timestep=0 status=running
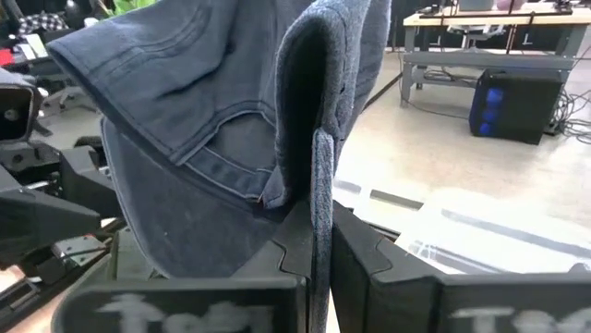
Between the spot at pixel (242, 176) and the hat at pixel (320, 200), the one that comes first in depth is the hat at pixel (320, 200).
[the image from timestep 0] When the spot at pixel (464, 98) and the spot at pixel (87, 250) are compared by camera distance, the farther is the spot at pixel (464, 98).
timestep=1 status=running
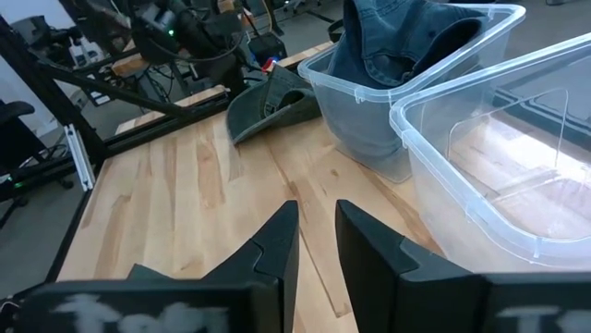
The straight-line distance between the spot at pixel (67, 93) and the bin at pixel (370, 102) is 69 cm.
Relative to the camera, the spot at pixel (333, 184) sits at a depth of 44 cm.
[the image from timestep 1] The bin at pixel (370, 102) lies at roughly 33 cm from the camera.
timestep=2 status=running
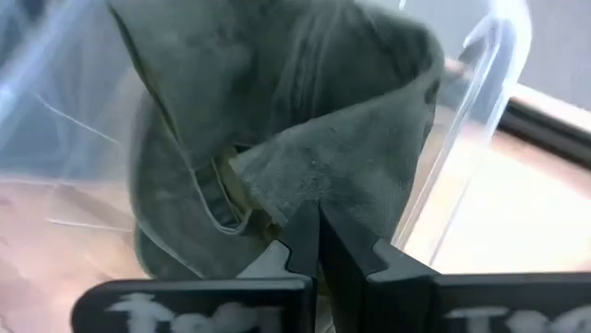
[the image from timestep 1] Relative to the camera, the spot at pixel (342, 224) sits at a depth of 9 cm.
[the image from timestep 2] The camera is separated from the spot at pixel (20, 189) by 29 cm.
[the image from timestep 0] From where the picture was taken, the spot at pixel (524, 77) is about 217 cm away.
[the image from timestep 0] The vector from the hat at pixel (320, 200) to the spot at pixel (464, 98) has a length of 370 cm.
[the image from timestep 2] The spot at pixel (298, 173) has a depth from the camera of 11 cm.
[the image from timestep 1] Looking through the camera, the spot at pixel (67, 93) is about 66 cm away.
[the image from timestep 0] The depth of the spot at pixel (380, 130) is 284 cm.
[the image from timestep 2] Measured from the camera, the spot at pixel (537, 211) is 24 cm away.
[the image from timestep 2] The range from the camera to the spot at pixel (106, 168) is 29 cm.
